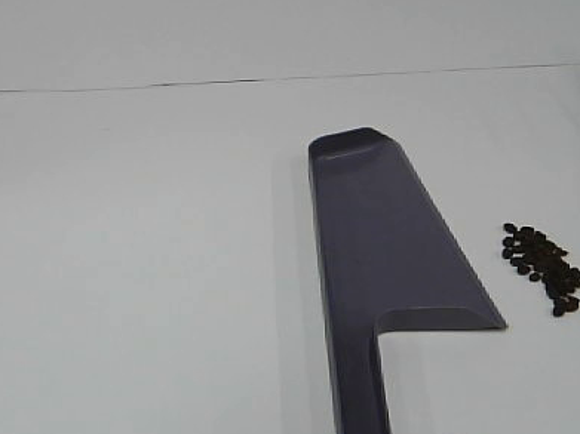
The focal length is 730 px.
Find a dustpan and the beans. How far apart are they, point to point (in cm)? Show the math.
Dustpan: pixel (384, 279), depth ≈ 51.2 cm
Beans: pixel (543, 264), depth ≈ 52.1 cm
Gap in the image plane ≈ 11.4 cm
Depth gap = 52.1 - 51.2 = 0.9 cm
Distance = √(gap in the image plane² + depth gap²) = √(11.4² + 0.9²) = 11.4 cm
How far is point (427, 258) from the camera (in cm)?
52.6
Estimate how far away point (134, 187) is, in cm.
59.2
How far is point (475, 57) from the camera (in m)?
0.706
